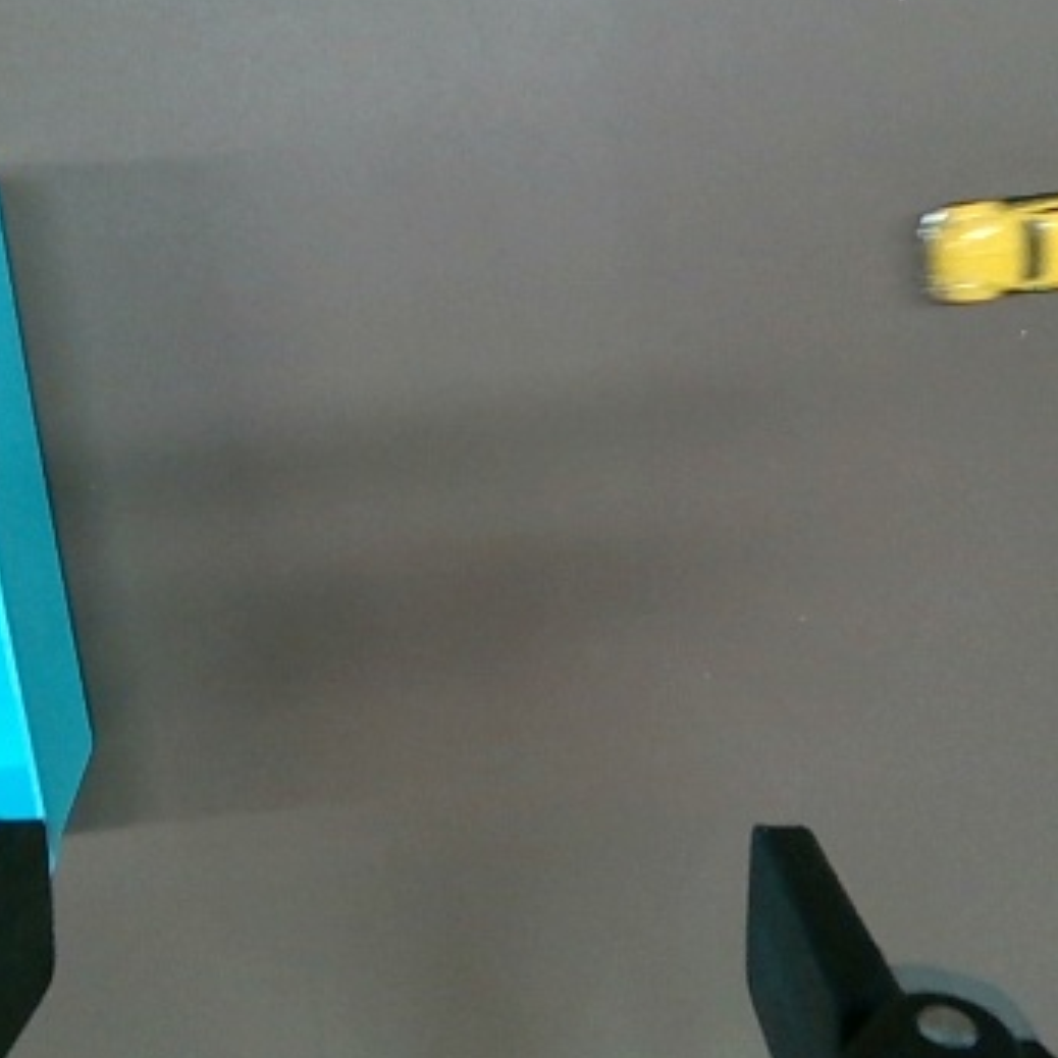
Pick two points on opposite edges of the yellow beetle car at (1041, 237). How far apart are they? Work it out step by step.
Actual size ≈ 4.4 cm
Edge pixels: (1037, 197), (1047, 288)
Size in pixels = √((1047 - 1037)² + (288 - 197)²) = 92 px
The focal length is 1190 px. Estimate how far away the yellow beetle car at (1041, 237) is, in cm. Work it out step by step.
Distance = focal length × actual size / size in pixels = 1190 × 4.4 / 92 = 56.9 cm
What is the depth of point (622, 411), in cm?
58.4
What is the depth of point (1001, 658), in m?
0.62
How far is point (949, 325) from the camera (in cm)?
58.5
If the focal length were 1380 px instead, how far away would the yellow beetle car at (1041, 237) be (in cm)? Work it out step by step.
Distance = focal length × actual size / size in pixels = 1380 × 4.4 / 92 = 66.0 cm
